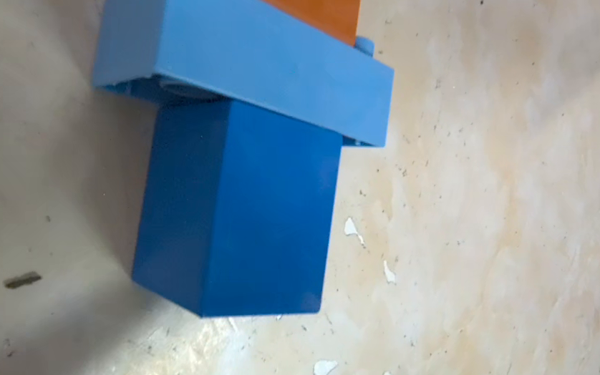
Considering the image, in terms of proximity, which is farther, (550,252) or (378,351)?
(550,252)

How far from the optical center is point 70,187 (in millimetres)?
99

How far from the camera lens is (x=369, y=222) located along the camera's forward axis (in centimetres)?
16.9

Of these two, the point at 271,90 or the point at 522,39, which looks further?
the point at 522,39

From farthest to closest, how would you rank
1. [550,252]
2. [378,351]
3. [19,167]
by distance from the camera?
1. [550,252]
2. [378,351]
3. [19,167]

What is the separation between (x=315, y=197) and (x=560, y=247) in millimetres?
244

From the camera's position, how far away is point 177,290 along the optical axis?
0.310ft

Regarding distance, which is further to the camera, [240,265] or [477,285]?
[477,285]

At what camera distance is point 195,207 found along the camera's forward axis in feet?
0.309

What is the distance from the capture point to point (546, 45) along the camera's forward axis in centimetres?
26.3

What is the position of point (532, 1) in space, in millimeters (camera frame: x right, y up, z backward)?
(118, 89, -248)

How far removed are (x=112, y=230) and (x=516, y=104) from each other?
0.208 m

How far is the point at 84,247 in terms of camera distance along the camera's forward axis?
102mm

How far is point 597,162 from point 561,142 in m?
0.065

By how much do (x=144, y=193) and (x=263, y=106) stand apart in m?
0.037

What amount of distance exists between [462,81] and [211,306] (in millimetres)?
157

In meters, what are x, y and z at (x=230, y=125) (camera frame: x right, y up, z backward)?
(-0.013, 0.011, -0.090)

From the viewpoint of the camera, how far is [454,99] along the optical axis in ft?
0.662

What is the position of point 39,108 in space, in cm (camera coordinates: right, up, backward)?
(-5.2, 1.5, -9.4)

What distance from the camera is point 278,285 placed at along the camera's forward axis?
0.100 metres

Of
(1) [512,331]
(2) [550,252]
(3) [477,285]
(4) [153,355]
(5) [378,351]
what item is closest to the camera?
(4) [153,355]

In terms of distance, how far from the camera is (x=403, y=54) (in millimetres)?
176
